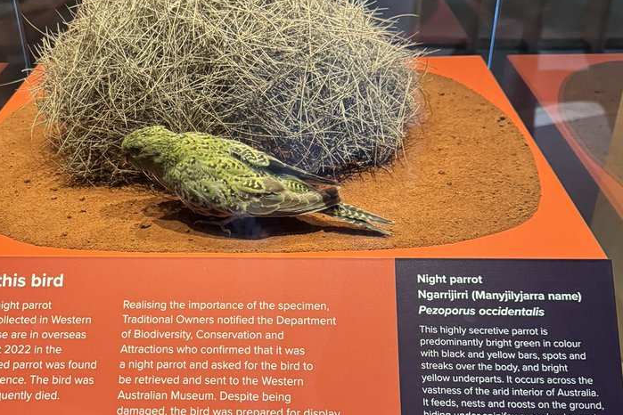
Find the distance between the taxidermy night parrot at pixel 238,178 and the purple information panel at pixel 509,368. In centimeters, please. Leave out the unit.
25.2

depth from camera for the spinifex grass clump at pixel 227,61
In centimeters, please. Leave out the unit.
82.6

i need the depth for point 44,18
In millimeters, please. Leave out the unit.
1142

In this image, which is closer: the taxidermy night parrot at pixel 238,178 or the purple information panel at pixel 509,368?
purple information panel

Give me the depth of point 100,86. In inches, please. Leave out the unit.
33.8

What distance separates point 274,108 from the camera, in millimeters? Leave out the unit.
824

